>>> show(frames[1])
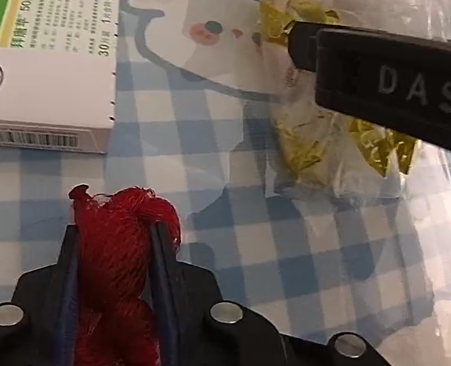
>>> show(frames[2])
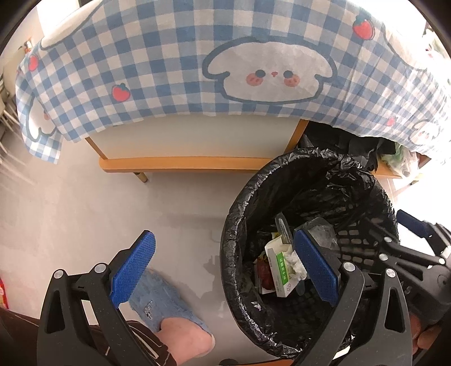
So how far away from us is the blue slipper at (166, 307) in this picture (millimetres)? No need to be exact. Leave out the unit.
294
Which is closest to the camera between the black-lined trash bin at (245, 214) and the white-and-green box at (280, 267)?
black-lined trash bin
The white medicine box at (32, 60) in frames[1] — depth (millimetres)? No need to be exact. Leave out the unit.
120
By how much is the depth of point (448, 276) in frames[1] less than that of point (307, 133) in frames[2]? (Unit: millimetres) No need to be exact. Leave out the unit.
124
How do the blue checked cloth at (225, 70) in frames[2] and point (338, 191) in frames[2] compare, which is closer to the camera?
blue checked cloth at (225, 70) in frames[2]
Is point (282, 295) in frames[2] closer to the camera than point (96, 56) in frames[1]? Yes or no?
no
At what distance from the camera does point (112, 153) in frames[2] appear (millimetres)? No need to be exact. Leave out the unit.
298
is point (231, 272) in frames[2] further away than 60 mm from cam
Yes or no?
yes
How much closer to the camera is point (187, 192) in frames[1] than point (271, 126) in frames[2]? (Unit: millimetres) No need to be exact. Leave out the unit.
94
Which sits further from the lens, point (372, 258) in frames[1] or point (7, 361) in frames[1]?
point (372, 258) in frames[1]
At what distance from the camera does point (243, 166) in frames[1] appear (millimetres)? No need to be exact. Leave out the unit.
157
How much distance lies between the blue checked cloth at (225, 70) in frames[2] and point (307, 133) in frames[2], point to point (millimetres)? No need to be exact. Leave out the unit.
228
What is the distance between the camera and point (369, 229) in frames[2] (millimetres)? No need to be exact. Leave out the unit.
212
